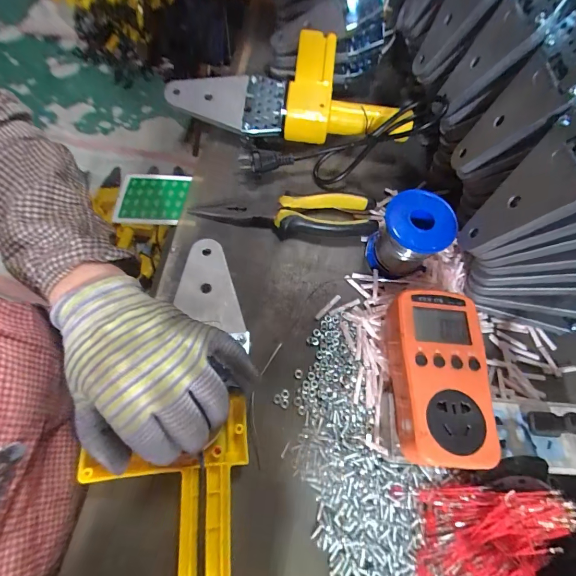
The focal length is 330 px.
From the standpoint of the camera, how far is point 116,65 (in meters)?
1.755

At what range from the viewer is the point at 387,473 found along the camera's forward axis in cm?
25.7

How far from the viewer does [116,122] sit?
1563 mm

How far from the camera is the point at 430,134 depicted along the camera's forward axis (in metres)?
0.400

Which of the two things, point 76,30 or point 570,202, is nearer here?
point 570,202

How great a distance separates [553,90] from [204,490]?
14.47 inches

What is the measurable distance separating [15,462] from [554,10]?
17.97 inches

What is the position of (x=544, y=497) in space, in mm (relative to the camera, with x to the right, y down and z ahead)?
(179, 146, 231)

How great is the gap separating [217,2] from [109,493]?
70.2 centimetres

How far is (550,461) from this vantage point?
25.2cm

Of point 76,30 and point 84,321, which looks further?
point 76,30

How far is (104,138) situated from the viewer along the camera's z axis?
1.527 metres

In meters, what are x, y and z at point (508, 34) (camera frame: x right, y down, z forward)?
(0.172, -0.197, 0.258)

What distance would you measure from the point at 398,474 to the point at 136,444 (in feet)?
0.633

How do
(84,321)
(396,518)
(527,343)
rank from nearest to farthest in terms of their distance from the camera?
(84,321), (396,518), (527,343)

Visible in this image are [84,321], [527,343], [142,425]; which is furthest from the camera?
[527,343]

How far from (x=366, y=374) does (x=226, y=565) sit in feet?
0.552

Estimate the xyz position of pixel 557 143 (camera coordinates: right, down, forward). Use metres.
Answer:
(0.178, -0.095, 0.219)

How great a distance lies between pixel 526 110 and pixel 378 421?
26.1cm

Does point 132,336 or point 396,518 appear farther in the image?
point 396,518

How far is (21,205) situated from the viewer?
0.243 meters

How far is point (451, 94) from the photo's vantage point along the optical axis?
12.01 inches

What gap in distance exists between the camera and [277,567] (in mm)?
241
